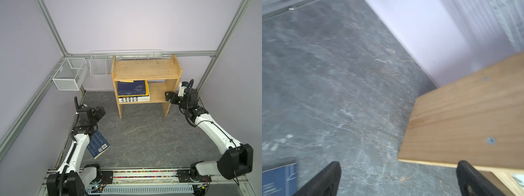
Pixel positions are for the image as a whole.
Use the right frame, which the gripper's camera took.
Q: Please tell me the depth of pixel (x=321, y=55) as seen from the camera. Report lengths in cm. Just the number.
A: 27.4
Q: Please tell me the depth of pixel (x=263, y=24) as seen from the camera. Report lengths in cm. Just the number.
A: 22.9
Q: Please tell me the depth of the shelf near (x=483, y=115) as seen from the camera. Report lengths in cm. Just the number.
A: 20.5
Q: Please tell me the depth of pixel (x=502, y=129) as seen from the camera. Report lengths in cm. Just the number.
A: 17.2
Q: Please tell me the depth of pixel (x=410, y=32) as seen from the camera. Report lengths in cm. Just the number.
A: 44.9
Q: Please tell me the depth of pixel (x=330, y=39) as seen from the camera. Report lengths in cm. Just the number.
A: 29.8
